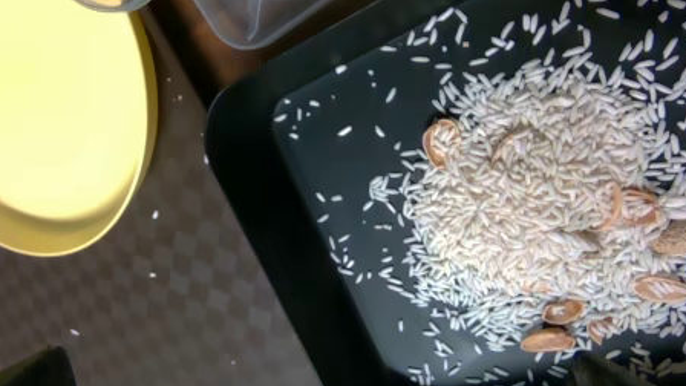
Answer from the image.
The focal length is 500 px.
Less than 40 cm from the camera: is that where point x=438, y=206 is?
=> yes
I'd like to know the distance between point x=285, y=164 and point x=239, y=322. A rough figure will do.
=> 9 cm
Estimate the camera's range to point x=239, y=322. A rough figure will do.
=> 26 cm
